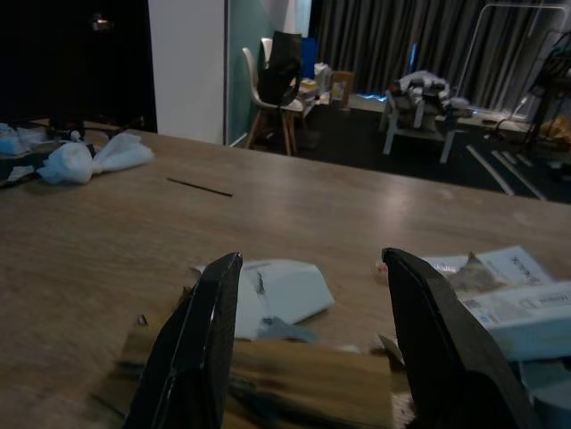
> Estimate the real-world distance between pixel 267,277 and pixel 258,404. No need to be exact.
roughly 9 centimeters
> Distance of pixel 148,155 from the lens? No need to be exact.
It's 49 centimeters away.
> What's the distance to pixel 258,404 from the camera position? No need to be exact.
That's 18 centimeters.
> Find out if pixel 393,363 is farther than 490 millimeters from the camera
No
